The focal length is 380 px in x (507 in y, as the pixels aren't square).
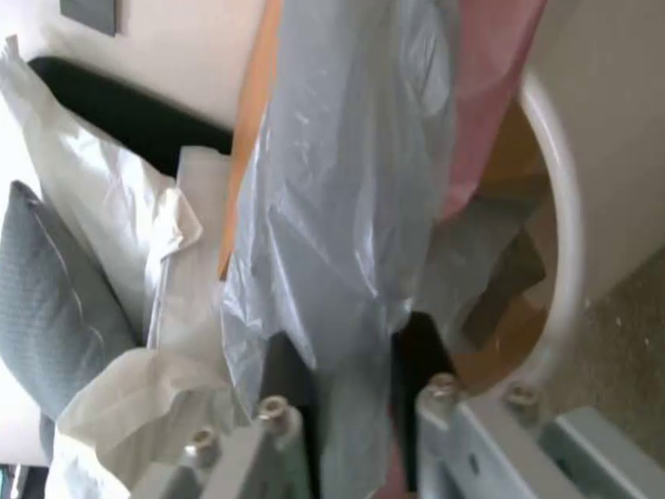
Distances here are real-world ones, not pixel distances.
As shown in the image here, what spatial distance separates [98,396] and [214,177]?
0.407 meters

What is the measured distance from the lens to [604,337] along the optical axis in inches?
19.05

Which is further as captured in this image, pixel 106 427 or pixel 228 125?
pixel 228 125

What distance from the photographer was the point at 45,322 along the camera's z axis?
0.639 m

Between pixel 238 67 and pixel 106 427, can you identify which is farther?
pixel 238 67

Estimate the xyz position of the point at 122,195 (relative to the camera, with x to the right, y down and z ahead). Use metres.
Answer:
(-0.400, -0.078, 0.716)

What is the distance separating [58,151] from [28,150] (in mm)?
45

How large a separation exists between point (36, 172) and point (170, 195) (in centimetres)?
23.7

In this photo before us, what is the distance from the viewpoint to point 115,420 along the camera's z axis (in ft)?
1.459

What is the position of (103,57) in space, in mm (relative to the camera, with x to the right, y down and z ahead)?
(-439, -275, 722)

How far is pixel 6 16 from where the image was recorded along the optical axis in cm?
66.4

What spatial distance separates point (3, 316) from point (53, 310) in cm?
11.0

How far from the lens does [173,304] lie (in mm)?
640

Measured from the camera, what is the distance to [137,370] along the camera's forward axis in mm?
492

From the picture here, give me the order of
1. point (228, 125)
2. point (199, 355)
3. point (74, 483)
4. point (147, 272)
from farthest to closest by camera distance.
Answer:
point (228, 125)
point (147, 272)
point (199, 355)
point (74, 483)

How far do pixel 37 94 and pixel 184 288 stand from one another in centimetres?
38.7

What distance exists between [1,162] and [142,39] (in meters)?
0.501

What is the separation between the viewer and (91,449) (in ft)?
1.303

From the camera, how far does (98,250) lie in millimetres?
715

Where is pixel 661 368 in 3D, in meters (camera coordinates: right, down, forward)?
(0.367, 0.100, 0.426)

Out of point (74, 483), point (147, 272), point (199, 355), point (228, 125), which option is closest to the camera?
point (74, 483)

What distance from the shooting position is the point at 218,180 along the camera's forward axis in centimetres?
77.8

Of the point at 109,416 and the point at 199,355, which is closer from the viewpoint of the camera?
the point at 109,416
